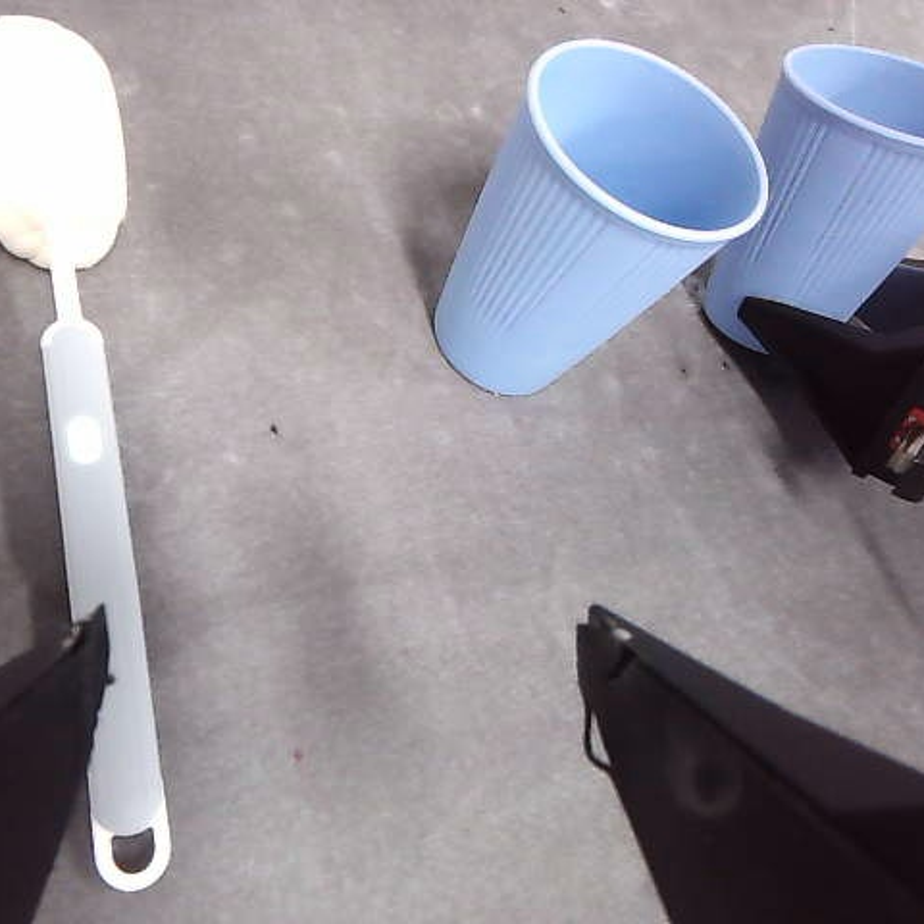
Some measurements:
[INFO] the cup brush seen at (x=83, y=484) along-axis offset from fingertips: 122 mm.
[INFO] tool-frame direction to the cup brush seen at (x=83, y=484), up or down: Down.
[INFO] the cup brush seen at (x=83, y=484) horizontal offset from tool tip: 76 mm left.
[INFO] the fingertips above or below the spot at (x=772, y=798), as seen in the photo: Above.
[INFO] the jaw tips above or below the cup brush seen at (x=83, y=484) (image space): Below.
